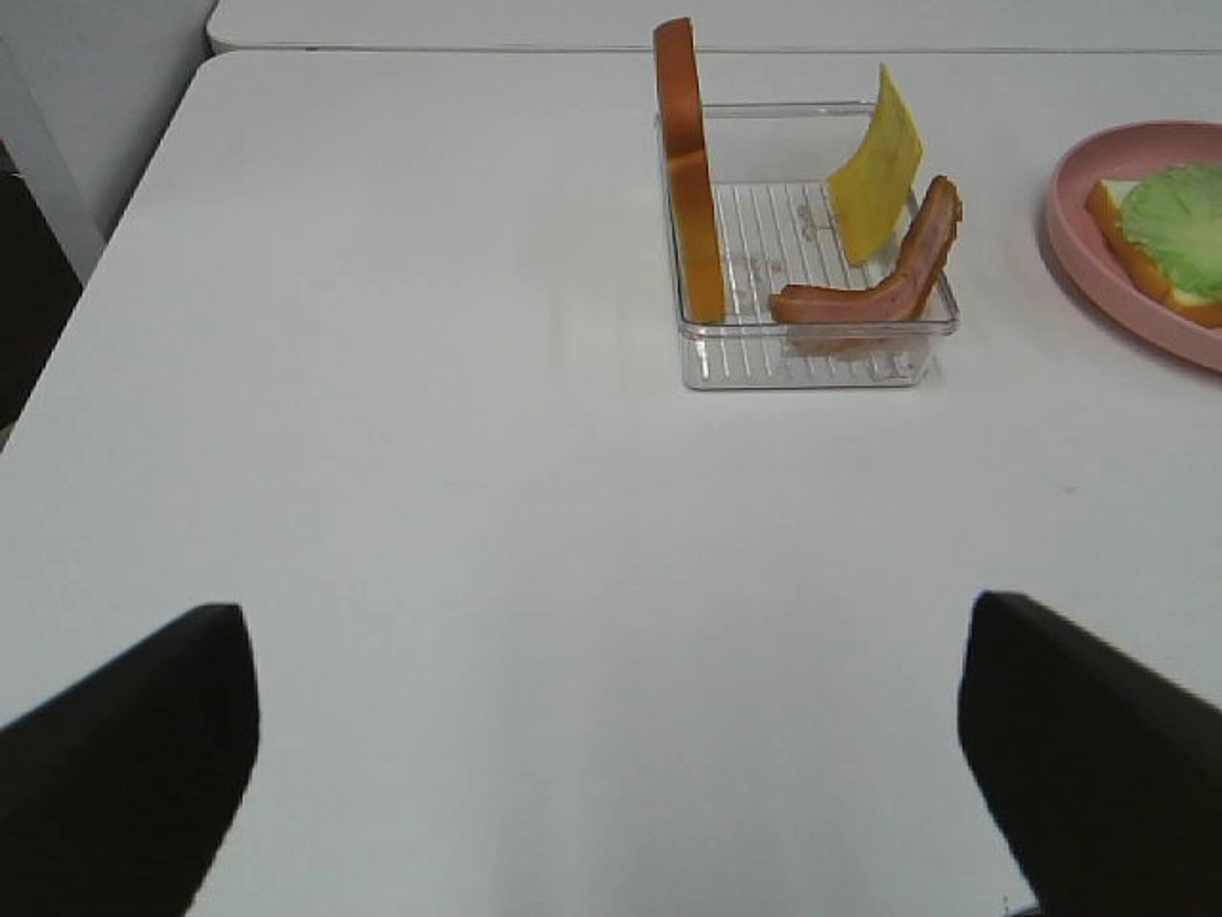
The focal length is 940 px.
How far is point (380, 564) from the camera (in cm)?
41.1
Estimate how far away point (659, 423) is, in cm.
46.7
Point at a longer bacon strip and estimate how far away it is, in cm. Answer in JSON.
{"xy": [898, 300], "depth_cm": 49.3}
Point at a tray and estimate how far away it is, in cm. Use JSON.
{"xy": [774, 153], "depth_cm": 58.2}
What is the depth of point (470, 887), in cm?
32.7
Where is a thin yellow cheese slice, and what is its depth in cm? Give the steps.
Location: (871, 182)
Endpoints: (842, 247), (906, 106)
Size in the image = √((906 − 842)² + (247 − 106)²) = 155 px
Physical size ≈ 8.4 cm
Depth = focal length × physical size / size in the image = 940 × 8.4 / 155 = 50.9 cm
